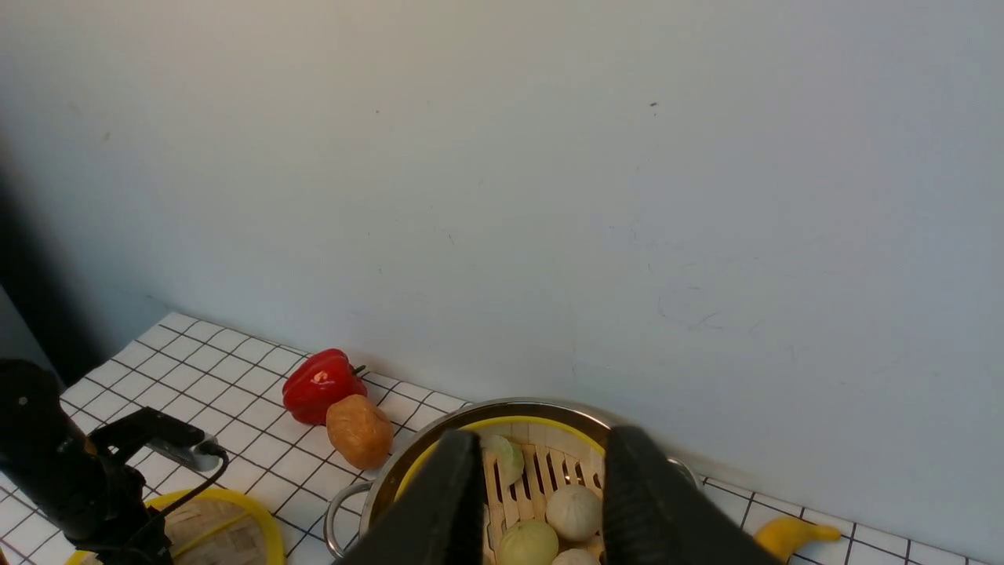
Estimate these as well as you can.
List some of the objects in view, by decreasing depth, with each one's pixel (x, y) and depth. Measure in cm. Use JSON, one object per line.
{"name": "red bell pepper", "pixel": [327, 377], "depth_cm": 81.6}
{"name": "brown potato", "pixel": [357, 428], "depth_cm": 76.8}
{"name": "yellow round mat", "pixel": [218, 526], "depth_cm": 72.0}
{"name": "beige round vegetable", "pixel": [510, 458], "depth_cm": 66.3}
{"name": "yellow banana", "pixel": [782, 537], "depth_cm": 65.6}
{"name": "beige round vegetable", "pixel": [574, 512], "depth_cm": 60.9}

